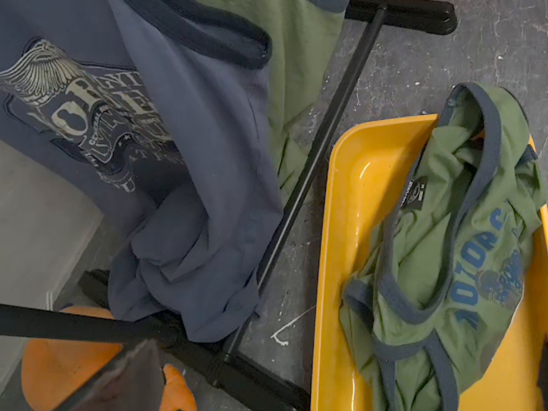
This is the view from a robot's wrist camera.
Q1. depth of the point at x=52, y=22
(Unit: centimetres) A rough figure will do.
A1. Around 33 centimetres.

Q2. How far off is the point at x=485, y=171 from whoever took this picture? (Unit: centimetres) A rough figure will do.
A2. Around 39 centimetres.

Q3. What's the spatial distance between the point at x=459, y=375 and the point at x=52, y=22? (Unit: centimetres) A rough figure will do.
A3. Around 46 centimetres.

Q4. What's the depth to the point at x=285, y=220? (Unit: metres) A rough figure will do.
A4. Around 0.58 metres.

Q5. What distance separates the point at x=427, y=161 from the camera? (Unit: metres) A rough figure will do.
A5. Around 0.45 metres.

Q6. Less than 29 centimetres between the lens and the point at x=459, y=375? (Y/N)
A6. N.

